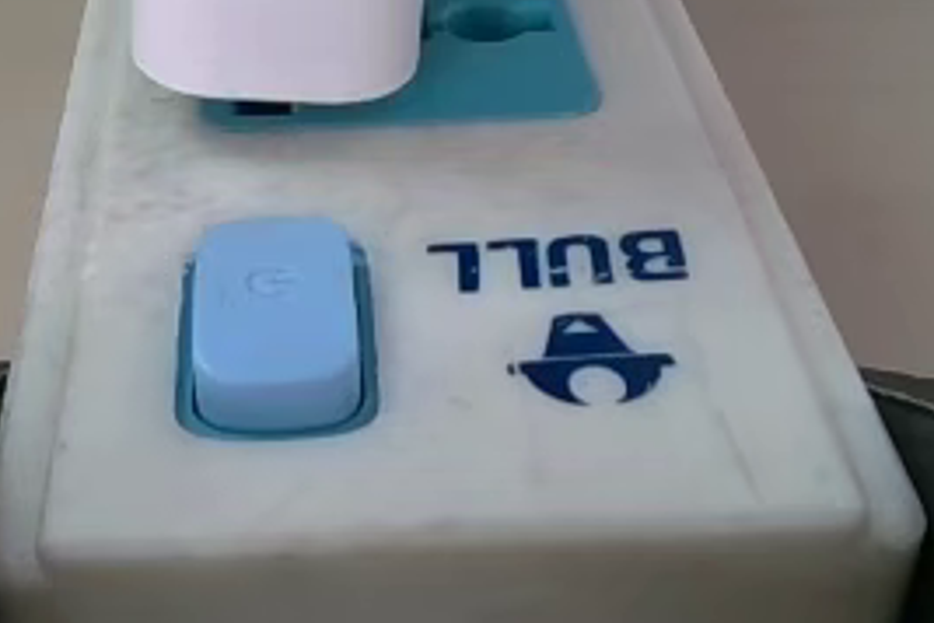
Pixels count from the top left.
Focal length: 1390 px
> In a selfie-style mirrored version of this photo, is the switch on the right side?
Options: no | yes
yes
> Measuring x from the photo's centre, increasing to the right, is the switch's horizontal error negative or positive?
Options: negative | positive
negative
